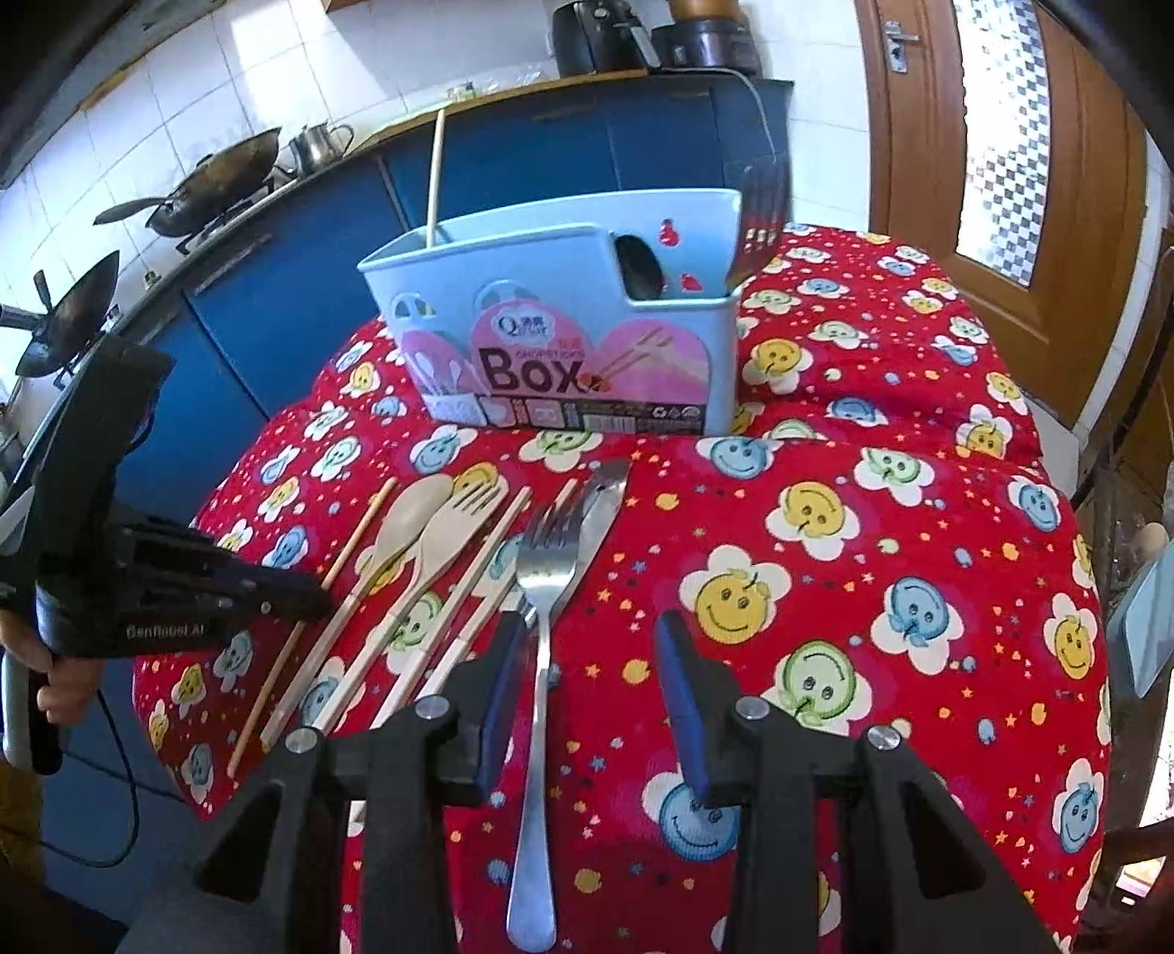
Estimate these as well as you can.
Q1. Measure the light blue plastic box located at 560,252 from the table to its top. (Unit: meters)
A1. It stands 0.105m high.

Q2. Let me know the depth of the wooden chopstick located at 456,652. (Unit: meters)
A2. I'd say 0.162m.

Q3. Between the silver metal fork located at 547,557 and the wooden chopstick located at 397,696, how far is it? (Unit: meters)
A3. My estimate is 0.083m.

